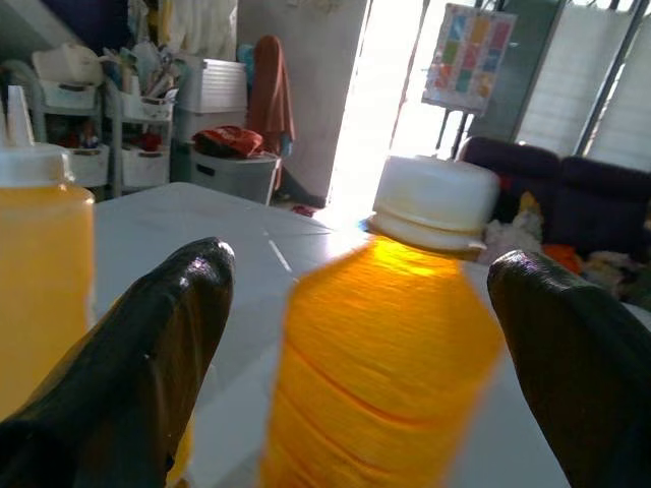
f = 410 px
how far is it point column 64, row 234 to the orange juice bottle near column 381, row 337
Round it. About 14 centimeters, straight-line.
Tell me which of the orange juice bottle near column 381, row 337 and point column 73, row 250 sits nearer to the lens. The orange juice bottle near column 381, row 337 is closest.
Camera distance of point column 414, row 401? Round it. Its depth is about 10 centimeters.
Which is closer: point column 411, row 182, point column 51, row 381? Point column 51, row 381, it seems.
